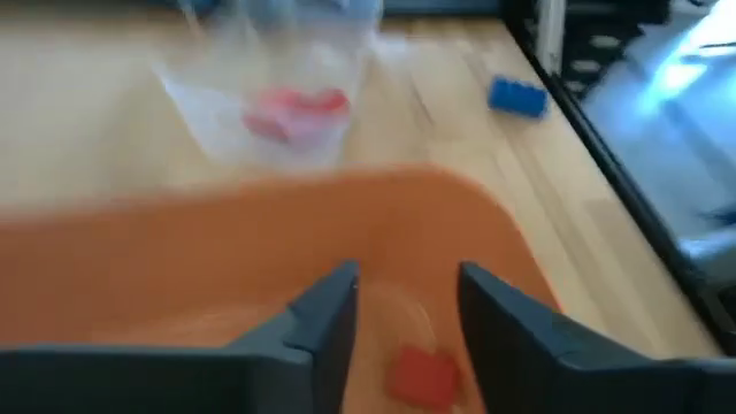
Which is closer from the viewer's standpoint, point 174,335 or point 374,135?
point 174,335

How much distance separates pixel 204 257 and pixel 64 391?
178 mm

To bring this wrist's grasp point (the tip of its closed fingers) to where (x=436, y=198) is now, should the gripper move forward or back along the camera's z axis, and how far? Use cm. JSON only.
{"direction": "forward", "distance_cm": 10.1}

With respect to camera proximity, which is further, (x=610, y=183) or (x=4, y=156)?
(x=610, y=183)

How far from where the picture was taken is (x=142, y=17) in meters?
0.408

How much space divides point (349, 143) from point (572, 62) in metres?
0.471

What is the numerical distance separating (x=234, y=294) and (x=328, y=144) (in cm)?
13.8

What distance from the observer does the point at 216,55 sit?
36.2 centimetres

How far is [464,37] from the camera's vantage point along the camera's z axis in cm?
49.6

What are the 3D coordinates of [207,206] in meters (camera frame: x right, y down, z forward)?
(-0.077, -0.002, 0.173)

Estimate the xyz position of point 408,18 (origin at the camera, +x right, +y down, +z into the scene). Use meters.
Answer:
(0.050, -0.257, 0.497)

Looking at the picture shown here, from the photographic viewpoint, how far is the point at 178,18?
1.365 ft

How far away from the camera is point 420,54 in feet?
1.501

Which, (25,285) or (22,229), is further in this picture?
(25,285)

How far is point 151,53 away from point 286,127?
0.725ft

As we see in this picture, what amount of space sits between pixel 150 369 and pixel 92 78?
1.387 feet

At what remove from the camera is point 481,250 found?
214 millimetres

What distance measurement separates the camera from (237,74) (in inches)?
14.31

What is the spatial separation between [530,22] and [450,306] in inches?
17.72

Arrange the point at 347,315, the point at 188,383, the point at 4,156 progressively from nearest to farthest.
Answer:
the point at 188,383 < the point at 347,315 < the point at 4,156

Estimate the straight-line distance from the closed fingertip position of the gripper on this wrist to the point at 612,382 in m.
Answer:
0.067

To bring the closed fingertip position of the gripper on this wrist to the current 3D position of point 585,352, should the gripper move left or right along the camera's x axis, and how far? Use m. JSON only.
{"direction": "right", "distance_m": 0.023}

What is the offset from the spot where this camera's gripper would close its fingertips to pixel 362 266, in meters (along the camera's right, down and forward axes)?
(-0.016, 0.020, 0.152)

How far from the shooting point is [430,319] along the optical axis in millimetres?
275

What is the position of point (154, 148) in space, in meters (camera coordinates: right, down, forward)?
(-0.188, -0.053, 0.321)

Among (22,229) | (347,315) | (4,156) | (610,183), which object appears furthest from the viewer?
(610,183)

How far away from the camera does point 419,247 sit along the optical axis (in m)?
0.248
